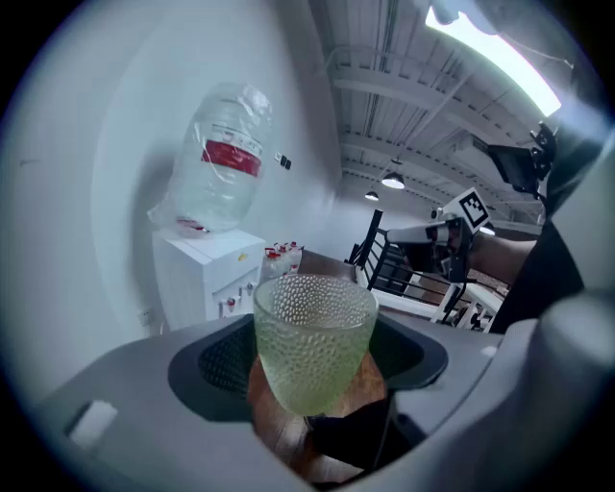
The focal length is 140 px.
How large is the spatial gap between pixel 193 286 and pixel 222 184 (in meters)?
0.284

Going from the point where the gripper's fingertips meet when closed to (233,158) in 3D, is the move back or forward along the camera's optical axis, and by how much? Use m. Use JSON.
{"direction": "forward", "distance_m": 0.215}

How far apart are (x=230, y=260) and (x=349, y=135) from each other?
4.044 meters

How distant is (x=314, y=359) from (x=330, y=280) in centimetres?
5.6

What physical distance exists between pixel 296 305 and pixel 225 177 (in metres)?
0.390

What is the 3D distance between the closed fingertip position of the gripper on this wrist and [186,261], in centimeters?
37.7

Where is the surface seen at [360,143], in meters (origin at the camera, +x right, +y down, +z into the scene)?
(1.241, -2.500, 3.033)

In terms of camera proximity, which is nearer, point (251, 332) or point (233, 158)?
point (251, 332)

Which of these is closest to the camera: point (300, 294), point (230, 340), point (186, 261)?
point (230, 340)

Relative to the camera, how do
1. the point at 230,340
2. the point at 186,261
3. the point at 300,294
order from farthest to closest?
the point at 186,261 → the point at 300,294 → the point at 230,340

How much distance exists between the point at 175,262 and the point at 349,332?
46.9 centimetres

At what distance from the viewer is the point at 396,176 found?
8.680 feet

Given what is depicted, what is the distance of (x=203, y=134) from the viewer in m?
0.264

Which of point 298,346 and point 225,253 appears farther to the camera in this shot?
point 225,253

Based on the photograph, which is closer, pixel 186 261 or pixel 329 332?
pixel 329 332

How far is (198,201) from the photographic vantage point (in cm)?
30.7

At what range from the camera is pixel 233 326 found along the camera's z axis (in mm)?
64

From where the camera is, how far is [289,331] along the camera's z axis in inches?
2.31

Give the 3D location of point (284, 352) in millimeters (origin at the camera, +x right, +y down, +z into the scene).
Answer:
(-13, 53, 61)

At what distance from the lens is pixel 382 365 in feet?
0.214

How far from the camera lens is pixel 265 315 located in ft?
0.212

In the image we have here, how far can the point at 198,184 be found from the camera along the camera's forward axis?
293 millimetres

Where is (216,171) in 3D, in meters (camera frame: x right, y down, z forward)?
(-0.241, -0.189, 0.311)

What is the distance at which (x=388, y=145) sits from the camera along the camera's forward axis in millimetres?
2869

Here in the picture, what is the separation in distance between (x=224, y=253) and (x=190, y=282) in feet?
0.401

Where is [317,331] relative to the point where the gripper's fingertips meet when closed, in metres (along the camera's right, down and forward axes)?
(-0.005, -0.016, -0.053)
